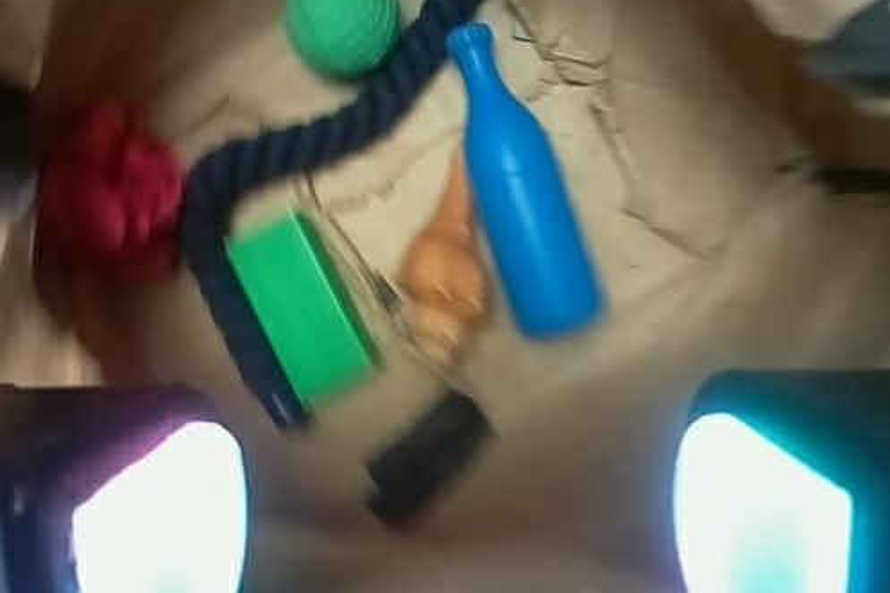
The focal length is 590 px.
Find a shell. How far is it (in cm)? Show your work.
Pixel: (448, 266)
Endpoints: (396, 269), (478, 253)
Apparent size = √((478 - 396)² + (269 - 253)²) = 84 px
Actual size ≈ 2.9 cm
Depth = focal length · actual size / apparent size = 590 · 2.9 / 84 = 20.4 cm
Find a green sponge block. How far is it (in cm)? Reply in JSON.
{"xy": [305, 310], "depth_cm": 20.4}
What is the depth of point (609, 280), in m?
0.224
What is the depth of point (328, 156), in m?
0.215
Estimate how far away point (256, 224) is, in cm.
22.4
